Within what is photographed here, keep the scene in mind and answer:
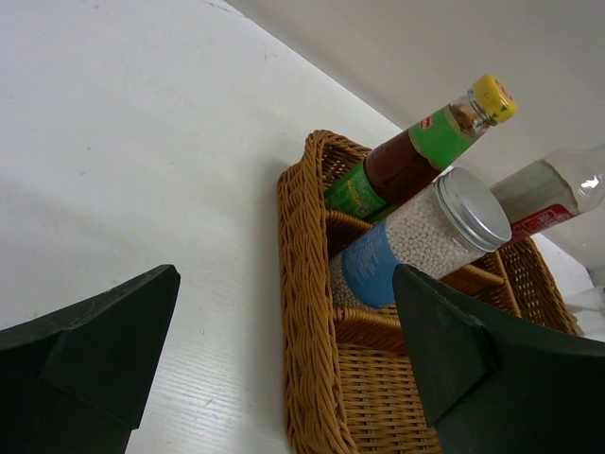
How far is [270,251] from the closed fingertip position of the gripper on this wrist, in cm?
18.0

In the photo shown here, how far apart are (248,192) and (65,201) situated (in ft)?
0.49

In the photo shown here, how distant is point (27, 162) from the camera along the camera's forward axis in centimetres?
25.0

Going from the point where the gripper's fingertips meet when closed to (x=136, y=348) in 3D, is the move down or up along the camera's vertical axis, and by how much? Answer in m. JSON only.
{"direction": "down", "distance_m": 0.020}

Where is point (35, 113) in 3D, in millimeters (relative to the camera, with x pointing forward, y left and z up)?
(270, 193, 88)

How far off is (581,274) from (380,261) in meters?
0.73

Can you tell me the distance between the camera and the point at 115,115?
30.9cm

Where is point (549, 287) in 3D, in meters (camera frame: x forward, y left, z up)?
(0.481, -0.335, -0.072)

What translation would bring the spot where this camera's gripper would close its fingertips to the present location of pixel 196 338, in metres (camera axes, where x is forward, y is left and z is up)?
(0.104, 0.064, -0.057)

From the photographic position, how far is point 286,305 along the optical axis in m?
0.30

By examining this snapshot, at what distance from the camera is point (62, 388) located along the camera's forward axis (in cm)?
7.9

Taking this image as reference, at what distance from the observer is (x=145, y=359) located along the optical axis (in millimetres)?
121

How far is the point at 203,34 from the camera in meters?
0.43

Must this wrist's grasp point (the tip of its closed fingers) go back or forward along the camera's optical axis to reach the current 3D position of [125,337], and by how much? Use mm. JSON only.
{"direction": "back", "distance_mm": 42}

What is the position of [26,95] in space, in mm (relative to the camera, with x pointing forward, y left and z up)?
(274, 202, 103)

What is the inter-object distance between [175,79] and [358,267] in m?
0.26

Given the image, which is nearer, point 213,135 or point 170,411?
point 170,411

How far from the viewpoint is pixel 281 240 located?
1.083 feet

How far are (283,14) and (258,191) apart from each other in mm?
331

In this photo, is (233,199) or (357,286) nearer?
(357,286)

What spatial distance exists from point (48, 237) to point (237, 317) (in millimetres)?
137

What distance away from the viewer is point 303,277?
0.907 feet

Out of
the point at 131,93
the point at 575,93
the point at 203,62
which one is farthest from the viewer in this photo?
the point at 575,93

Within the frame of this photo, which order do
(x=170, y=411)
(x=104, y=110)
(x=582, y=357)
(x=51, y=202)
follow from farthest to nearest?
1. (x=104, y=110)
2. (x=51, y=202)
3. (x=170, y=411)
4. (x=582, y=357)

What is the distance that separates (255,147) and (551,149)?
538mm

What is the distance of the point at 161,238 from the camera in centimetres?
27.7

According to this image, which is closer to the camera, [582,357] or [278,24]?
[582,357]
